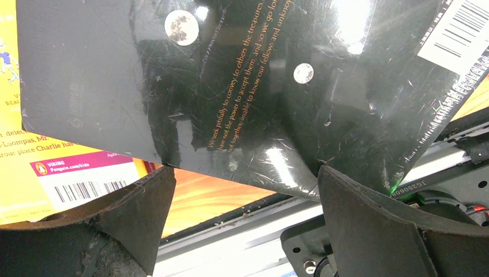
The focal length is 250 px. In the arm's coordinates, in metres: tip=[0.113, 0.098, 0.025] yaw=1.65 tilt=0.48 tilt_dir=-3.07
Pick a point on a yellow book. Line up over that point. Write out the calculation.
Yellow book: at (58, 173)
Where the gripper would land: (246, 170)
Error right in the picture ≈ -0.118 m
Error up in the picture ≈ -0.007 m
Picture right, in the arm's axes = (cos(yaw), sin(yaw)) = (cos(1.65), sin(1.65)) = (-0.079, 0.997)
Picture up, in the arm's axes = (-sin(yaw), cos(yaw)) = (-0.997, -0.079)
Move = error right × picture right + error up × picture up = -0.118 × (-0.079, 0.997) + (-0.007) × (-0.997, -0.079) = (0.016, -0.117) m
Goal = tip + move = (0.113, 0.098) + (0.016, -0.117) = (0.129, -0.019) m
Distance to move = √(0.016² + (-0.117)²) = 0.118 m
Already lined up (within 0.02 m)? 0.118 ≥ 0.02, so no
